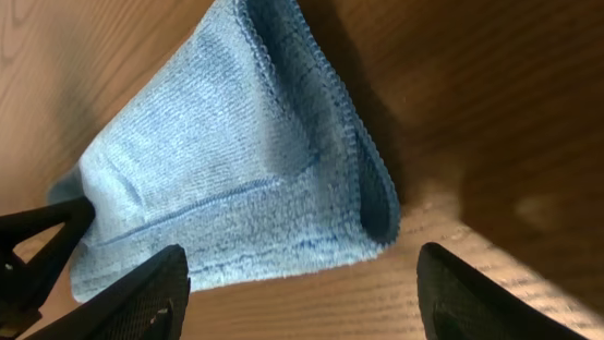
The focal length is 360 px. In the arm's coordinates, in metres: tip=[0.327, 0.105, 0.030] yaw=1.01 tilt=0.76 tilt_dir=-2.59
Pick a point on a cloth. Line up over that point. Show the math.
Cloth: at (231, 169)
Spot straight below the gripper: (341, 247)
Error right in the picture ~ -0.062 m
Error up in the picture ~ 0.016 m
Picture right, in the arm's axes = (cos(yaw), sin(yaw)) = (cos(1.01), sin(1.01)) = (0.532, 0.847)
Picture up, in the arm's axes = (-sin(yaw), cos(yaw)) = (-0.847, 0.532)
Move = error right * picture right + error up * picture up = -0.062 * (0.532, 0.847) + 0.016 * (-0.847, 0.532) = (-0.047, -0.044) m
New position = tip + move = (0.327, 0.105) + (-0.047, -0.044) = (0.280, 0.061) m
Distance to move = sqrt((-0.047)**2 + (-0.044)**2) = 0.064 m
Already lined up (within 0.02 m)? 0.064 >= 0.02, so no
